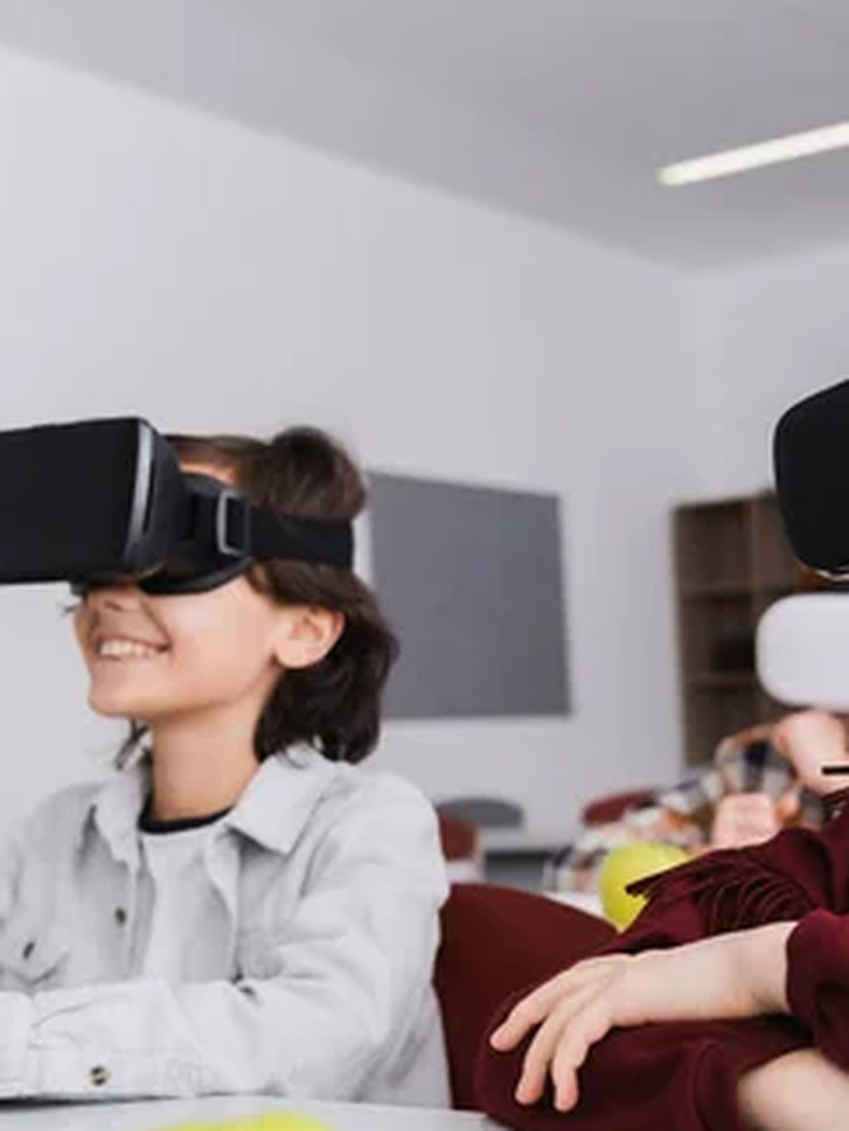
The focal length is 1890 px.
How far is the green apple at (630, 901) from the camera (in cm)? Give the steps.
Opposite edges: (675, 845), (607, 921)
Actual size ≈ 9.1 cm
Apparent size = √((675 - 607)² + (921 - 845)²) = 102 px
Depth = focal length × actual size / apparent size = 1890 × 9.1 / 102 = 168.6 cm
